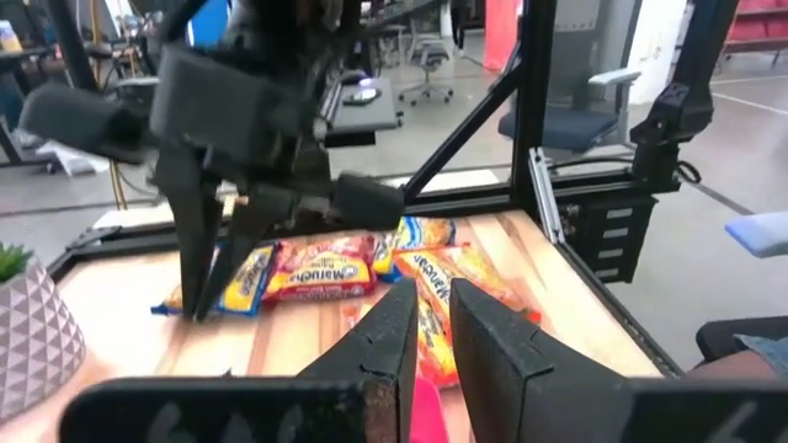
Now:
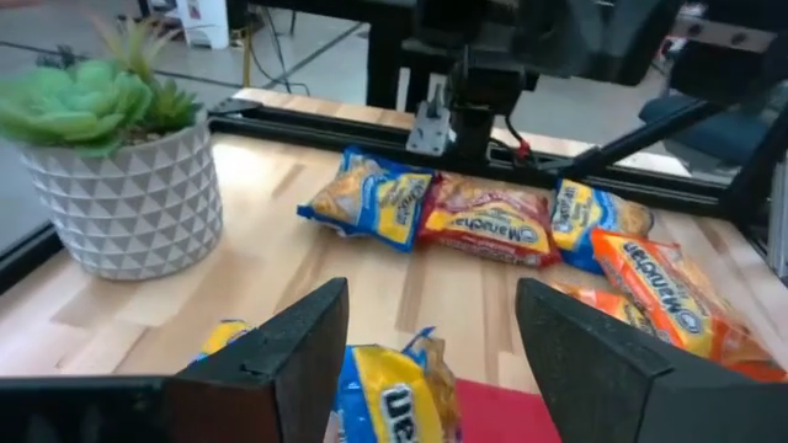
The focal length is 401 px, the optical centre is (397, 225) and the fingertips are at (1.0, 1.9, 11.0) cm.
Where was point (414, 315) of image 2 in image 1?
[260, 366]
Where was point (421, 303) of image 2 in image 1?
[266, 354]
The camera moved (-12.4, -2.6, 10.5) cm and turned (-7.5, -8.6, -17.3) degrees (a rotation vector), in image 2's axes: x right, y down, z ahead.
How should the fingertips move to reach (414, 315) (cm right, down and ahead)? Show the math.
In image 1: (260, 366)
Lens distortion: small
With the camera's turn undone = (260, 366) rotated by (7.5, 8.6, 17.3) degrees = (301, 271)
Shift in x = 301 - 414 = -113 px
Pixels from centre = 301 - 397 = -96 px
Depth = (focal length × move right - pixels from centre × move ahead) / shift = (401 × (-12.4) - (-96) × 10.5) / (-113) = (-4972.4 - (-1008)) / (-113) = -3964.4 / (-113) = 35.1 cm
Right of the camera = (x - centre x) × depth / focal length = (414 - 397) × 35.1 / 401 = 1.5 cm
Down from the camera = (y - centre y) × depth / focal length = (315 - 225) × 35.1 / 401 = 7.9 cm
From the fingertips = (right, down, depth) - fingertips = (1.5, 7.9, 35.1) - (1.0, 1.9, 11.0) = (0.5, 6.0, 24.1) cm
If I closed now, would that point be between the fingertips? no
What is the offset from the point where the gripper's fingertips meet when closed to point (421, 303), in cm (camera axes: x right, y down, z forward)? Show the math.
In image 1: (266, 354)
Lens distortion: small
With the camera's turn undone = (266, 354) rotated by (7.5, 8.6, 17.3) degrees = (309, 262)
Shift in x = 309 - 421 = -112 px
Pixels from centre = 309 - 397 = -88 px
Depth = (focal length × move right - pixels from centre × move ahead) / shift = (401 × (-12.4) - (-88) × 10.5) / (-112) = (-4972.4 - (-924)) / (-112) = -4048.4 / (-112) = 36.1 cm
Right of the camera = (x - centre x) × depth / focal length = (421 - 397) × 36.1 / 401 = 2.2 cm
Down from the camera = (y - centre y) × depth / focal length = (303 - 225) × 36.1 / 401 = 7.0 cm
From the fingertips = (right, down, depth) - fingertips = (2.2, 7.0, 36.1) - (1.0, 1.9, 11.0) = (1.2, 5.1, 25.1) cm
If I closed now, would that point be between the fingertips? no
